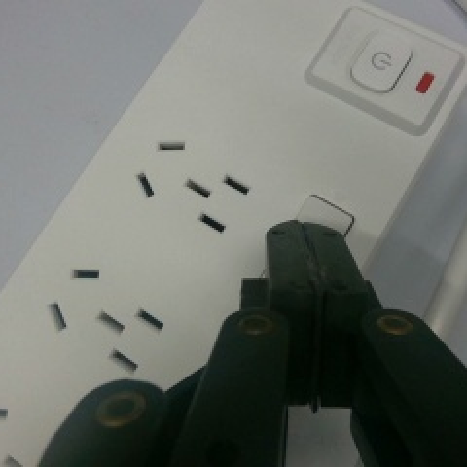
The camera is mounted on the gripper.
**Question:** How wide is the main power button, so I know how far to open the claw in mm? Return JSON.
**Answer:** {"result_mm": 13}

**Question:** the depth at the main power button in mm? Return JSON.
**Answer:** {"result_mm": 123}

